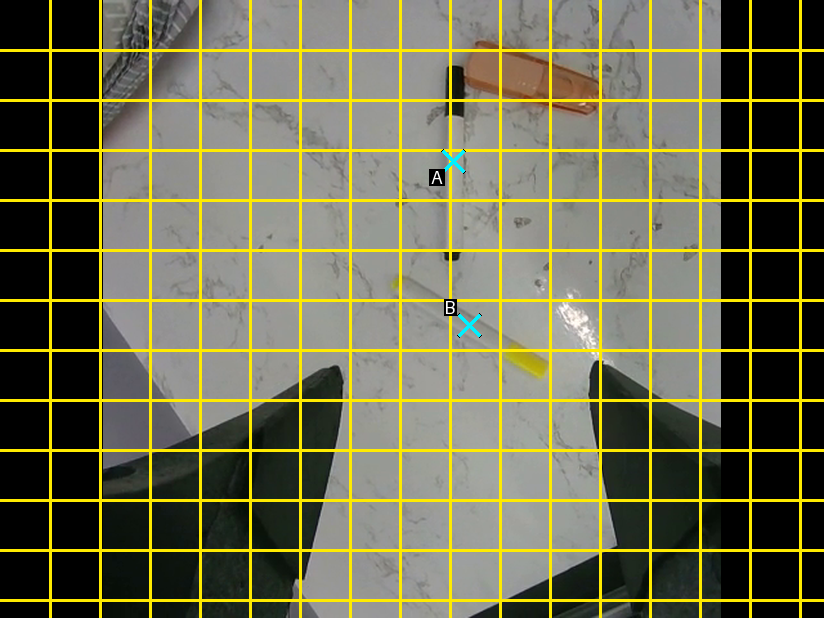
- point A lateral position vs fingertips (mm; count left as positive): 8
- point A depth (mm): 325
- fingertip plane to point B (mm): 132
